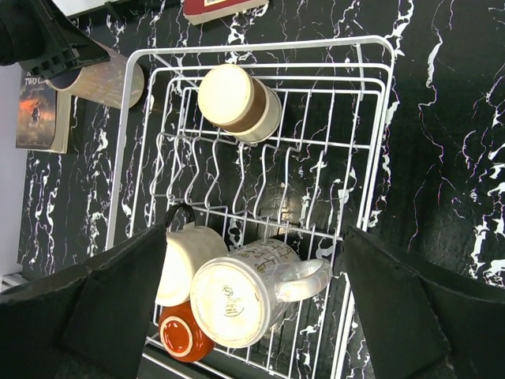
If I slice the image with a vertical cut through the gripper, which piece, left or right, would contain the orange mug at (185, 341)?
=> Left.
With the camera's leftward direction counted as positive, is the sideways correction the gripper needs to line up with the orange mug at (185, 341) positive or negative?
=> Positive.
